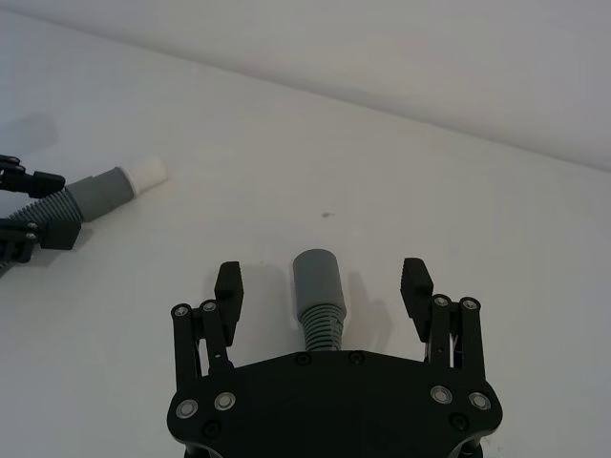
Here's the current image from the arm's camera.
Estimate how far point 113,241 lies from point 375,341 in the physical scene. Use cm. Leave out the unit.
19.6
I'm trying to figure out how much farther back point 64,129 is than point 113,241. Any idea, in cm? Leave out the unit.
7.1
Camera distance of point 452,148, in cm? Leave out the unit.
35.6
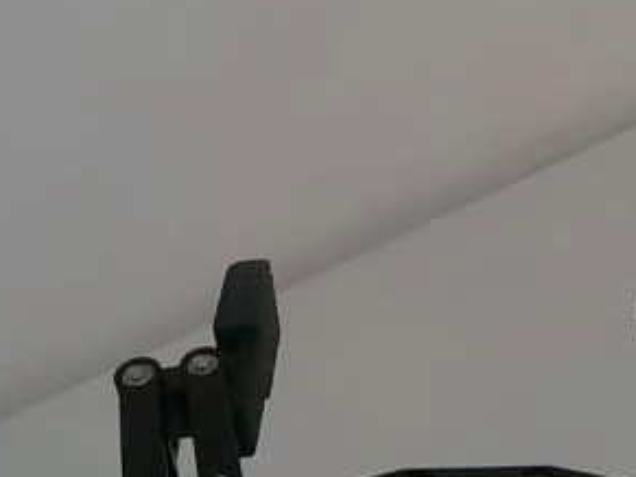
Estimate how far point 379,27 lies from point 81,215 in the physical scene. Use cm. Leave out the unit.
15.7
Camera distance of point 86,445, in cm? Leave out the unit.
33.8
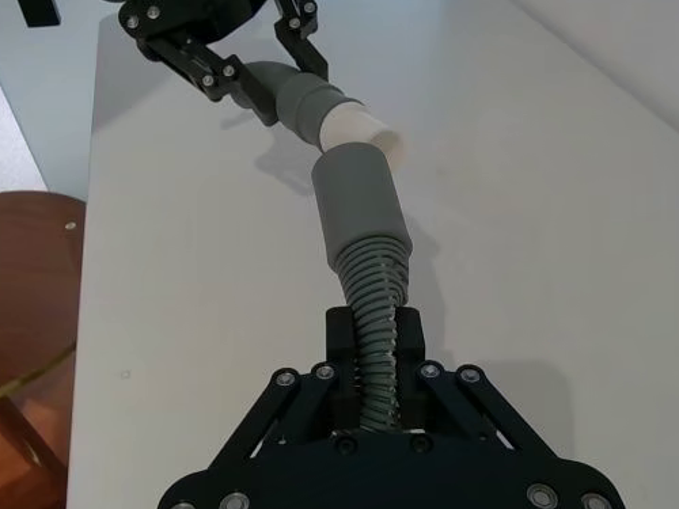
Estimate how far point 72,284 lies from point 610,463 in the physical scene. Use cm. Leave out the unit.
80.2
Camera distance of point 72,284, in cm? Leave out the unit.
84.2
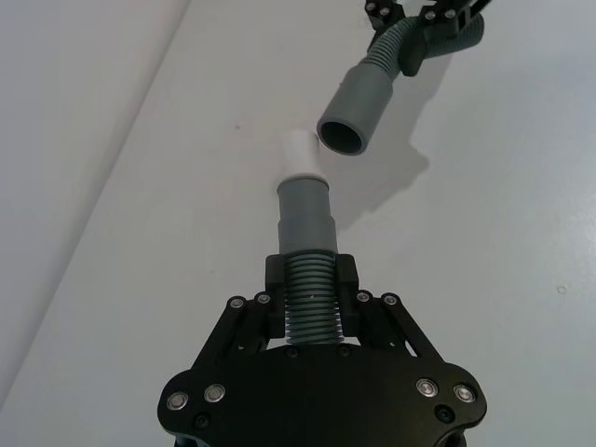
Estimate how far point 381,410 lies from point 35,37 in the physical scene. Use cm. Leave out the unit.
50.9
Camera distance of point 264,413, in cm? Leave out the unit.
9.7
